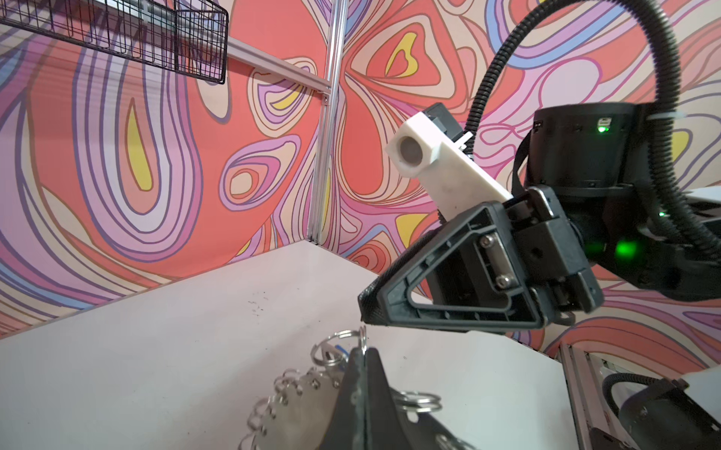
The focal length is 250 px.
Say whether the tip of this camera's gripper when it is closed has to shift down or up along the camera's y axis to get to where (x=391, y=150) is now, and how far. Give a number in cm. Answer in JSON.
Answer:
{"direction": "up", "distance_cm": 10.0}

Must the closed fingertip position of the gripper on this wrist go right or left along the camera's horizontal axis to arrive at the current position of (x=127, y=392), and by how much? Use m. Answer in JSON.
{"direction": "left", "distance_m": 0.291}

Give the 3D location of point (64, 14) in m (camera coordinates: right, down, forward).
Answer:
(-0.402, -0.260, 0.339)

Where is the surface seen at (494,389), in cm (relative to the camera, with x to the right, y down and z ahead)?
(21.4, 25.7, 41.1)

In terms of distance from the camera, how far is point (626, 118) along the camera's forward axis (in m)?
0.152

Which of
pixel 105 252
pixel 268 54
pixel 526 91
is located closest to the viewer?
pixel 105 252

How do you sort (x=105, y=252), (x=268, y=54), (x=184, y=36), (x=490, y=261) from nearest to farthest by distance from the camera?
(x=490, y=261)
(x=184, y=36)
(x=105, y=252)
(x=268, y=54)

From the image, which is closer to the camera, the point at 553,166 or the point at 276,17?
the point at 553,166

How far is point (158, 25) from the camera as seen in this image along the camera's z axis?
400 mm

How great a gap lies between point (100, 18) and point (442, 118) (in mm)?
520

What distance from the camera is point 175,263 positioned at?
0.550 m

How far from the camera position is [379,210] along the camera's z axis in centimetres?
75.2

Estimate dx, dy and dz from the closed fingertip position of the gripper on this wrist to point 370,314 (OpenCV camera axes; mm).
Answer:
(5, -3, 44)

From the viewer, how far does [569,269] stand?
12.6 cm

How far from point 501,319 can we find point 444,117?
0.408 feet

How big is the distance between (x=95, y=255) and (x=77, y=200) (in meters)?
0.094

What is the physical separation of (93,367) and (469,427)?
510 millimetres

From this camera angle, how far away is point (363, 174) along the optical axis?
76.4cm

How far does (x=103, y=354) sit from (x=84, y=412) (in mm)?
86

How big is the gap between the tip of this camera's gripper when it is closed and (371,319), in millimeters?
44

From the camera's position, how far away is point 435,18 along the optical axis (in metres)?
0.588

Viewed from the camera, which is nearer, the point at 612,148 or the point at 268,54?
the point at 612,148

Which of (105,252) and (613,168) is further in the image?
(105,252)

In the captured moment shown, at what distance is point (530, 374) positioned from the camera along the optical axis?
454mm

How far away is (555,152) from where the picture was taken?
17.3cm

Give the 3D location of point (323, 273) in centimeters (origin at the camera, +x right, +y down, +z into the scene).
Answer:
(-10.2, 12.7, 65.6)

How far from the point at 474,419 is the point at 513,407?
78 mm
